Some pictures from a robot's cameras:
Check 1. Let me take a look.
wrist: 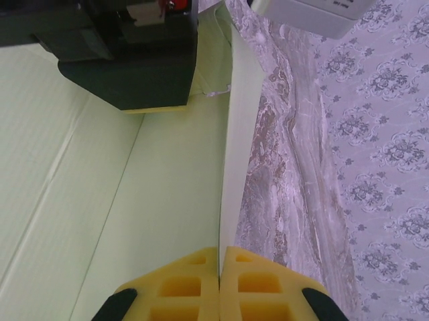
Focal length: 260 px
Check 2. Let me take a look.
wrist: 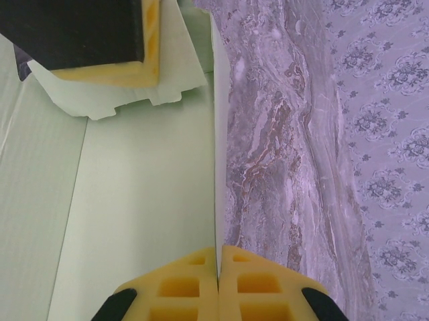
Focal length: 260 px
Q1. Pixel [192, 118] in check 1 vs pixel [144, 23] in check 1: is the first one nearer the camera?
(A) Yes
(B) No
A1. B

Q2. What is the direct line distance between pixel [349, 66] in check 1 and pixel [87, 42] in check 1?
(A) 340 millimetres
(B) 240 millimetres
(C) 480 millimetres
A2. C

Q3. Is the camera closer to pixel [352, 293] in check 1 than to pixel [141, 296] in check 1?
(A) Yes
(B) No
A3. B

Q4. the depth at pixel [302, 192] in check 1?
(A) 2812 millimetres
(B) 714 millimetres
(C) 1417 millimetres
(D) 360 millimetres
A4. D

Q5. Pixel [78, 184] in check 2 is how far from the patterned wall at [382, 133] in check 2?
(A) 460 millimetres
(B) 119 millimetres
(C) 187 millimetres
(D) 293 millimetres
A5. A

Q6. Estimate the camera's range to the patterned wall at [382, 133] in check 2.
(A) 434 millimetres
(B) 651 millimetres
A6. A

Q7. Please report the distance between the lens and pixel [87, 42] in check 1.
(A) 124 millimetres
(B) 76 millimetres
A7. B

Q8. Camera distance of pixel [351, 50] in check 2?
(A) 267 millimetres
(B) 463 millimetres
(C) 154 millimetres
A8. B

